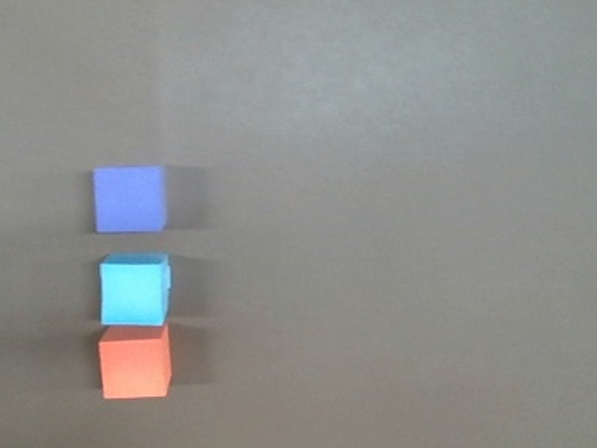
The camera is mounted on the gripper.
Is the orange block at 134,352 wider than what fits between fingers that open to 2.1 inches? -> yes
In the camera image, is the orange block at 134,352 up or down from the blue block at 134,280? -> down
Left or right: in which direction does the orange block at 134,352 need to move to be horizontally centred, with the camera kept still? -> right
